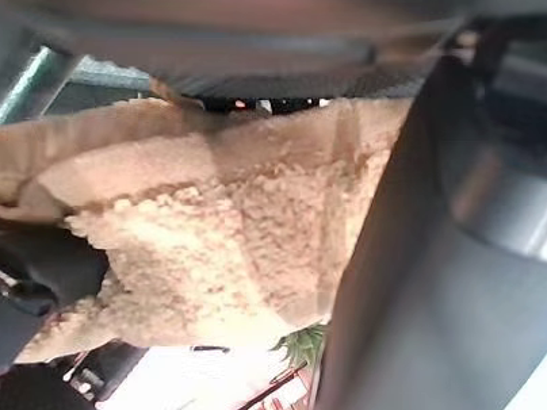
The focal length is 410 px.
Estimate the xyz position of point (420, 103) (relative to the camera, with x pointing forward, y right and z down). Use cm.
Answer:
(5.9, 2.2, -1.5)

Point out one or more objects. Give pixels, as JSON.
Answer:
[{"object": "fabric", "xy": [205, 237]}]

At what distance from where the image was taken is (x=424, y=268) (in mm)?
57

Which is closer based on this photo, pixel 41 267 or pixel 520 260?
pixel 520 260

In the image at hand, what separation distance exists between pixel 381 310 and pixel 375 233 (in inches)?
0.50

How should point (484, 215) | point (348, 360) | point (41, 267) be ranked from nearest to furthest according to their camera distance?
point (484, 215)
point (348, 360)
point (41, 267)

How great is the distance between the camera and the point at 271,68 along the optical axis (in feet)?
0.206

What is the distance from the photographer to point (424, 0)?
48mm

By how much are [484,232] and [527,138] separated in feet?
0.042

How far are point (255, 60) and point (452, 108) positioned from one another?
0.029 meters

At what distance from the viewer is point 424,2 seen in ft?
0.159

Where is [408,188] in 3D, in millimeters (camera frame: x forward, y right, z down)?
(59, 20, -2)

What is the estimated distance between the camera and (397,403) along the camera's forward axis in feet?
0.241

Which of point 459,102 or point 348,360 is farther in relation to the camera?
point 348,360

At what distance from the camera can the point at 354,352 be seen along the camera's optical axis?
0.074 m

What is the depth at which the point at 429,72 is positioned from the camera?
0.194 feet

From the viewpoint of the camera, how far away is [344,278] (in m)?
0.080
